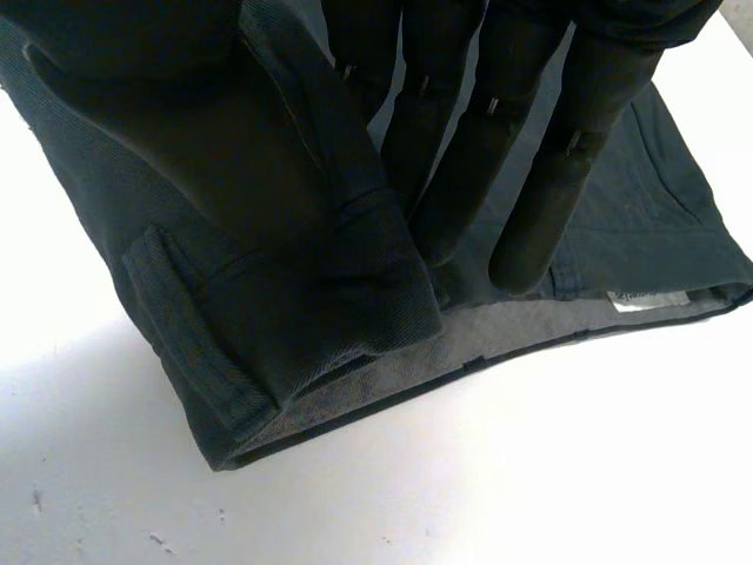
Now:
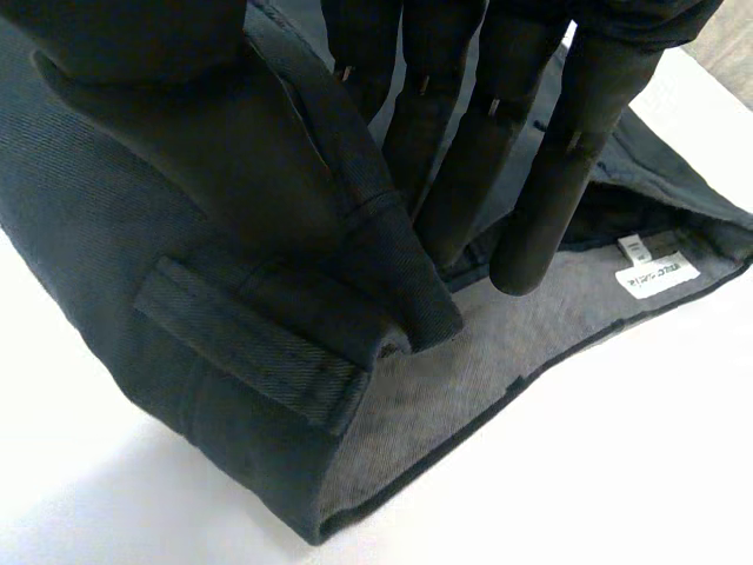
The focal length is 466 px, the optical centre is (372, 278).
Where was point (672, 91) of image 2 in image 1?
[717, 90]
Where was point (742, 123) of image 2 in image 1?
out of view
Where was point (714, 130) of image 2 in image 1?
[751, 137]
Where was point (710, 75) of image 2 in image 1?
out of view
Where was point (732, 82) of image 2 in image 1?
out of view
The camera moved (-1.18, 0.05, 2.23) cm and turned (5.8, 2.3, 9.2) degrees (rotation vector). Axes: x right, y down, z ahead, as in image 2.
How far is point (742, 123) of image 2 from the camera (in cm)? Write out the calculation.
In image 1: out of view, so can't triangulate
Depth ≈ 53.2 cm
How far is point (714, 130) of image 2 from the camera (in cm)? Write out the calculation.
In image 1: (751, 137)
Lens distortion: small
Without the rotation = (751, 137) rotated by (-5.8, -2.3, -9.2) degrees = (688, 137)
Disparity in x = 688 - 714 = -26 px
Pixels from centre = 688 - 372 = 316 px
Depth = (focal length · move right - pixels from centre · move ahead) / disparity = (466 · (-1.18) - 316 · 2.23) / (-26) = (-549.88 - 704.68) / (-26) = -1254.56 / (-26) = 48.3 cm
